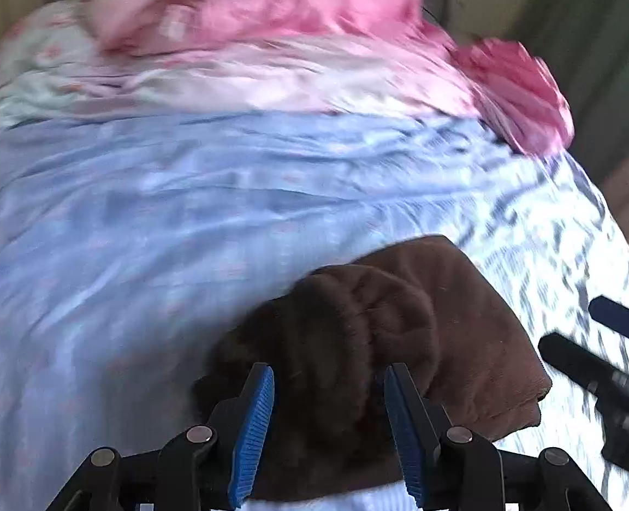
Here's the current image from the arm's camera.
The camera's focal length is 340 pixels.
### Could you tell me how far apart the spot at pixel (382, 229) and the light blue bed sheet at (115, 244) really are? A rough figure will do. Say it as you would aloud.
Eleven inches.

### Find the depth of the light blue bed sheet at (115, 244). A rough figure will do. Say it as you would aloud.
Twelve inches.

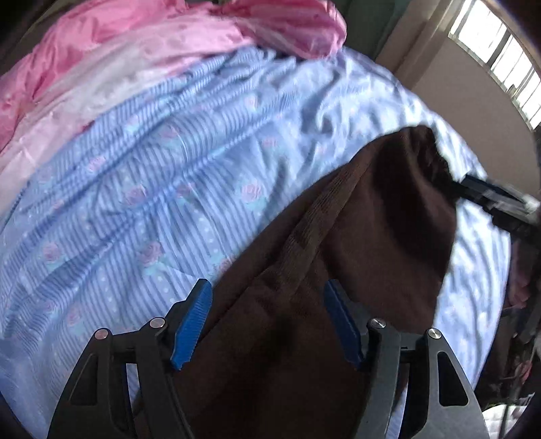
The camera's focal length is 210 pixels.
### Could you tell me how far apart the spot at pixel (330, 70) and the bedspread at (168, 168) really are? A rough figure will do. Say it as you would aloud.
Fifteen inches.

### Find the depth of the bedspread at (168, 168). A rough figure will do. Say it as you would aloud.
Six inches.

